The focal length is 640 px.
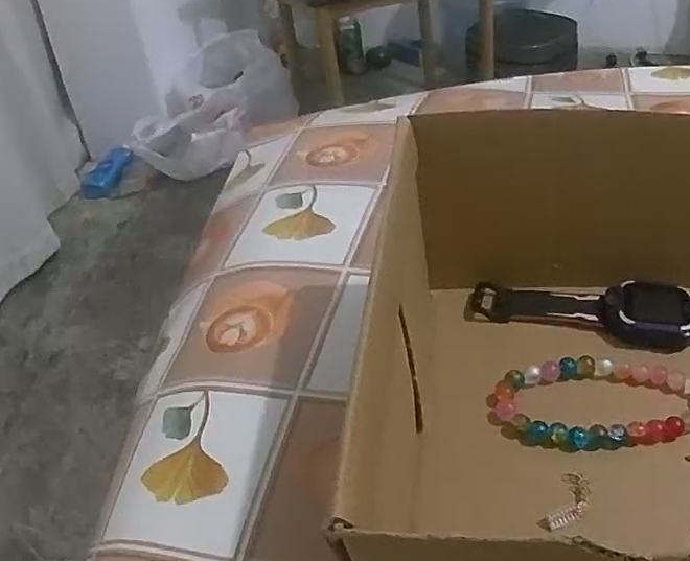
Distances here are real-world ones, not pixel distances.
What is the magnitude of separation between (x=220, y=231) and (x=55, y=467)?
670mm

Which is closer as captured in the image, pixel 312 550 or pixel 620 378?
pixel 312 550

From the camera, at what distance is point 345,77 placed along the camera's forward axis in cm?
181.2

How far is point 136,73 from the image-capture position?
1.503m

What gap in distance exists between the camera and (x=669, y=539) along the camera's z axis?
22.4 centimetres

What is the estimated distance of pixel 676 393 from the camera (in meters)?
0.279

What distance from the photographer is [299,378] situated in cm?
33.8

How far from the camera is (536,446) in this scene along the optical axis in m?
0.275

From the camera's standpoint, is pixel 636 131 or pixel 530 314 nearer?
pixel 636 131

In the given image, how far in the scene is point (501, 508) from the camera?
0.254 m

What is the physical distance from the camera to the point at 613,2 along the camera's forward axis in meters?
1.642

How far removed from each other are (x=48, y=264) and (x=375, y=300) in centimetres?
136.8

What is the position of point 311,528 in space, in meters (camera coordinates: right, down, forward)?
(-0.017, 0.108, 0.268)

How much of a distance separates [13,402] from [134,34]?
0.885 metres

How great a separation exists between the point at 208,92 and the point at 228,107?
10.2 cm

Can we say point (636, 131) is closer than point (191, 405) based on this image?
Yes

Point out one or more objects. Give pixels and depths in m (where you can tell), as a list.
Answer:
- long multicoloured bead bracelet [600,404]
- dark wristwatch [652,312]: 0.304 m

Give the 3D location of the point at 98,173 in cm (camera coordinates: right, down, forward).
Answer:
(-64.5, -29.4, 157.9)
